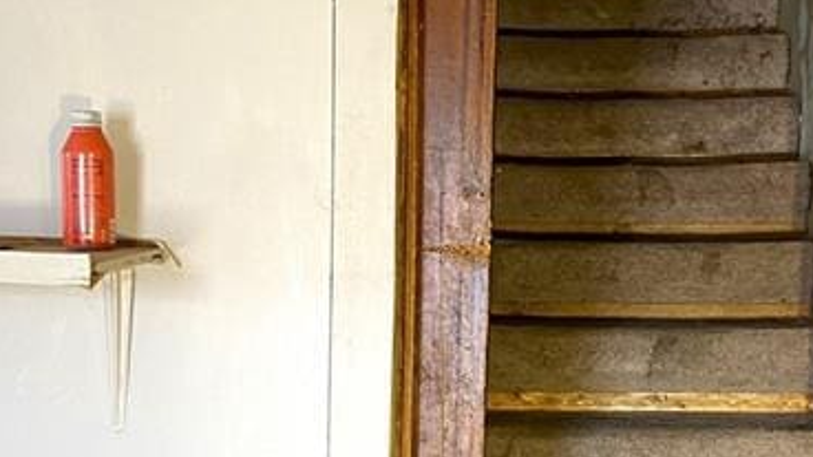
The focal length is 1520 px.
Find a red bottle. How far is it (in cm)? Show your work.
Pixel: (87, 184)
Opposite edges: (85, 111), (91, 250)
Span in the image = √((91 - 85)² + (250 - 111)²) = 139 px
Actual span ≈ 19.6 cm
Depth = focal length × actual span / span in the image = 1520 × 19.6 / 139 = 214.3 cm
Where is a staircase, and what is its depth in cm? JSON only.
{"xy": [652, 338], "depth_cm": 327.4}
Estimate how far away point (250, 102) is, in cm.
227.7
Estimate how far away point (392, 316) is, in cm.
230.6
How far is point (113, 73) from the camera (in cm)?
226.7
